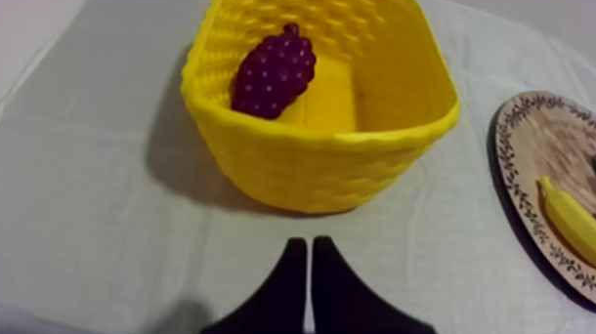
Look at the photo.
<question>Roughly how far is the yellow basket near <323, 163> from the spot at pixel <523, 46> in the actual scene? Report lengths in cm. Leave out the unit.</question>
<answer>53.4</answer>
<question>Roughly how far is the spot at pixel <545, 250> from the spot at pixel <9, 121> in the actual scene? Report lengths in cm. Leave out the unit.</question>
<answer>57.6</answer>
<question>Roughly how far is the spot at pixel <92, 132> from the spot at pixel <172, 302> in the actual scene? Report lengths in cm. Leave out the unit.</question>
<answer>19.1</answer>
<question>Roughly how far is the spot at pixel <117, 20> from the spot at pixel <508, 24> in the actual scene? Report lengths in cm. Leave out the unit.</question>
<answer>65.2</answer>
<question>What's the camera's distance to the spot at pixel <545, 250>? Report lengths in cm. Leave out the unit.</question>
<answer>30.3</answer>
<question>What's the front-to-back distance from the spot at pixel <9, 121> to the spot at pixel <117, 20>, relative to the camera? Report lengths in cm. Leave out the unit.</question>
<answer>11.6</answer>
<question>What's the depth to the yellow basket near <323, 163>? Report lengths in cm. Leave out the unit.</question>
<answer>23.0</answer>
